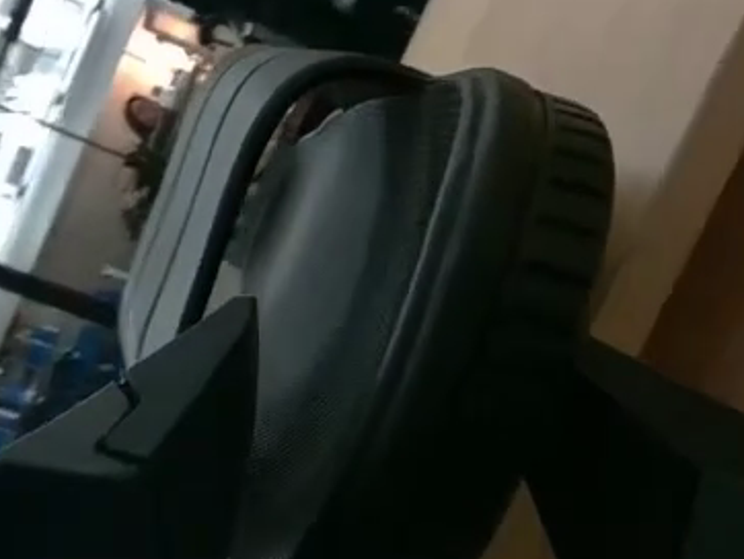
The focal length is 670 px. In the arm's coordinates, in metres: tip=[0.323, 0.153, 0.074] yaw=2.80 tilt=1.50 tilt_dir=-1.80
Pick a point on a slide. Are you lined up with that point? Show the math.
Slide: pixel (414, 264)
Where the gripper would land, going straight down: (377, 326)
Error right in the picture ≈ 0.021 m
Error up in the picture ≈ -0.016 m, after correcting for the viewing angle (in raw pixels, the point is above the landing spot)
Picture right, in the arm's axes = (cos(yaw), sin(yaw)) = (cos(2.80), sin(2.80)) = (-0.942, 0.335)
Picture up, in the arm's axes = (-sin(yaw), cos(yaw)) = (-0.335, -0.942)
Move = error right * picture right + error up * picture up = 0.021 * (-0.942, 0.335) + (-0.016) * (-0.335, -0.942) = (-0.014, 0.022) m
Goal = tip + move = (0.323, 0.153) + (-0.014, 0.022) = (0.309, 0.175) m
Distance to move = sqrt((-0.014)^2 + 0.022^2) = 0.026 m
Lined up (within 0.02 m)? 0.026 >= 0.02, so no
